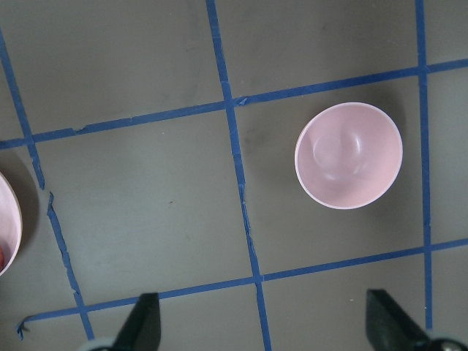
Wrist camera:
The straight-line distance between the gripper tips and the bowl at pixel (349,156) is 30.1 cm.
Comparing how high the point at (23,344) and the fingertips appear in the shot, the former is lower.
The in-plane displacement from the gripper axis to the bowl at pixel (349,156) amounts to 12.6 cm to the right and 5.6 cm up.
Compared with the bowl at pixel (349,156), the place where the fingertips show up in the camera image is lower.
